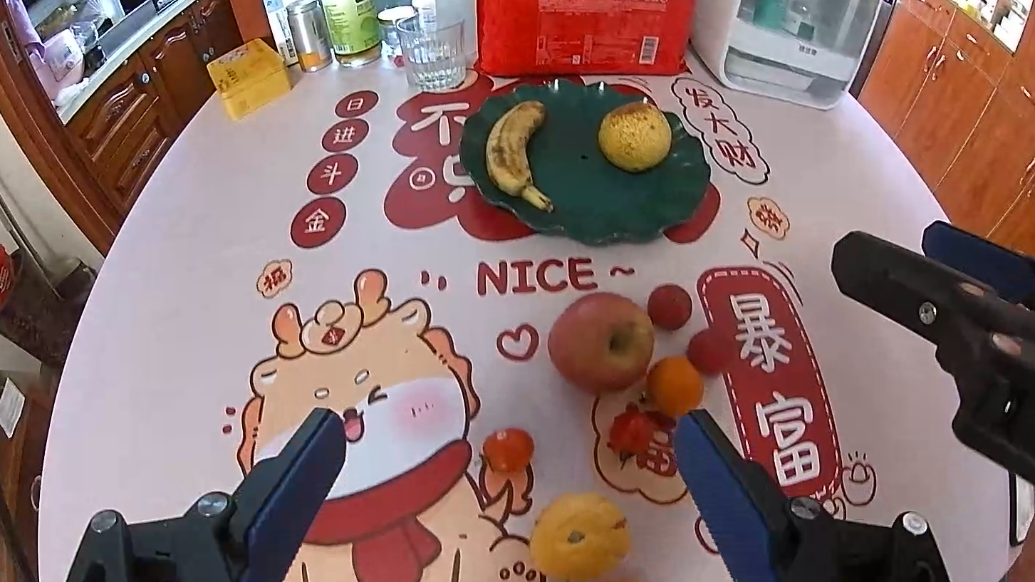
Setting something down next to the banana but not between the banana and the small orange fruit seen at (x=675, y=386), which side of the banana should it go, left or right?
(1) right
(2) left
(2) left

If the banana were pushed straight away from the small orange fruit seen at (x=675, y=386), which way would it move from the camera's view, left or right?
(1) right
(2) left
(2) left

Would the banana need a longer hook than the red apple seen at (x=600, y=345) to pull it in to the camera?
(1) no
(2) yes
(2) yes

